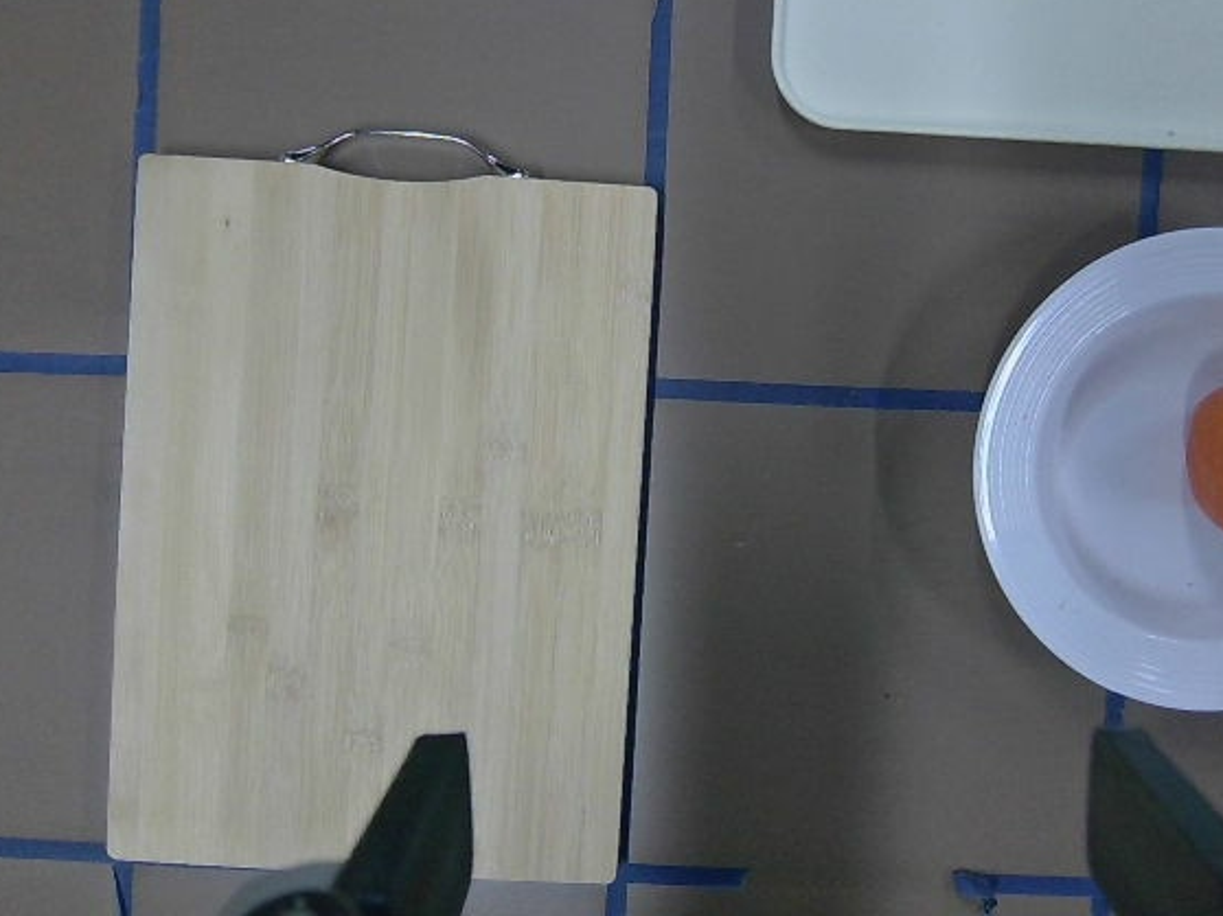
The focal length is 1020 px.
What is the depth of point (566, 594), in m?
0.477
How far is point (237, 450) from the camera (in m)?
0.470
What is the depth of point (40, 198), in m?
0.477
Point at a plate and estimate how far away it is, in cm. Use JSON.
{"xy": [1175, 610], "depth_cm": 48.4}
